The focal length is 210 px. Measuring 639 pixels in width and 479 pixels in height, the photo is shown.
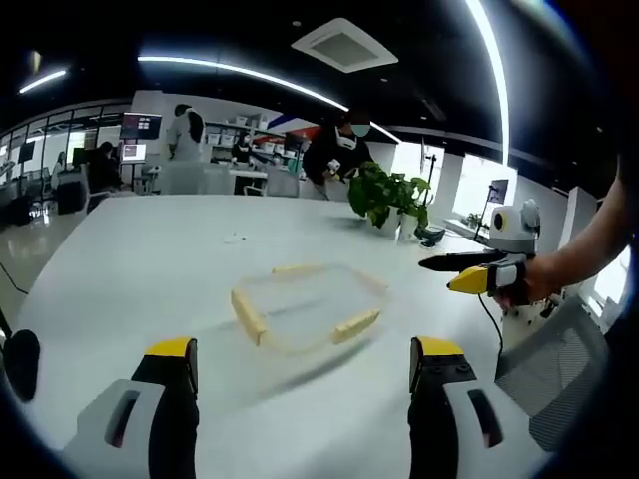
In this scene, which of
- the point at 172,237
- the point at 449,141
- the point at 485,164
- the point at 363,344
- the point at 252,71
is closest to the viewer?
the point at 363,344

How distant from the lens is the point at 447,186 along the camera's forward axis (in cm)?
490.2

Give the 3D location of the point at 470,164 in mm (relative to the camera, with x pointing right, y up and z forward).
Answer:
(4416, 2155, 4339)

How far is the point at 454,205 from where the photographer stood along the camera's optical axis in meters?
4.762

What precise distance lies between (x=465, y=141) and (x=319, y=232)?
6.297 m

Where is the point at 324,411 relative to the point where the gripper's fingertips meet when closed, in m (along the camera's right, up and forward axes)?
(0.015, -0.110, 0.027)

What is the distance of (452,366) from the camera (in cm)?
6.6

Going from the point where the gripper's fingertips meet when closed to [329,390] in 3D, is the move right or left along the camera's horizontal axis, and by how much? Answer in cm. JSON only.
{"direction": "right", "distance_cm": 2.1}

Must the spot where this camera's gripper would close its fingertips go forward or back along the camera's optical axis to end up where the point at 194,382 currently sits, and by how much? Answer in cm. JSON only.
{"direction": "back", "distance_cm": 5.3}

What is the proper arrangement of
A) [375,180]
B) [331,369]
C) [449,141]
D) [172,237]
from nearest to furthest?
[331,369], [172,237], [375,180], [449,141]

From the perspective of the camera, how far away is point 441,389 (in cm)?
5.4

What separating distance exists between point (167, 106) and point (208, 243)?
547.8 cm

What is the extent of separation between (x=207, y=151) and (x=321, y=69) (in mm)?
2696

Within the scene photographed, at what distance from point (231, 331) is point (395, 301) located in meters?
0.296

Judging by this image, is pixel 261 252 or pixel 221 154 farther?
pixel 221 154

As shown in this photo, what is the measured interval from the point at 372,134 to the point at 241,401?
6.993 m

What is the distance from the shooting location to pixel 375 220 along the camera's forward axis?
2.694 ft

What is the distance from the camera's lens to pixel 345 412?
152 millimetres

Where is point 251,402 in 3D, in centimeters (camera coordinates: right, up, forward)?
(-5.6, -14.7, 14.7)

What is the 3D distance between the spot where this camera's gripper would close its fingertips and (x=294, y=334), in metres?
0.145

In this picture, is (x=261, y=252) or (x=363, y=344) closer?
(x=363, y=344)

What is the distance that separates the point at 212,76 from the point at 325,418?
5.480m

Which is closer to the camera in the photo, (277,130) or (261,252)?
(261,252)

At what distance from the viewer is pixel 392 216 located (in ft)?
2.660

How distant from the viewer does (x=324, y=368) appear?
206mm

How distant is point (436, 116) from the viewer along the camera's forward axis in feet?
12.517

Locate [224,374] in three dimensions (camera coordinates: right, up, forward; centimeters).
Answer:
(-8.8, -13.3, 16.8)
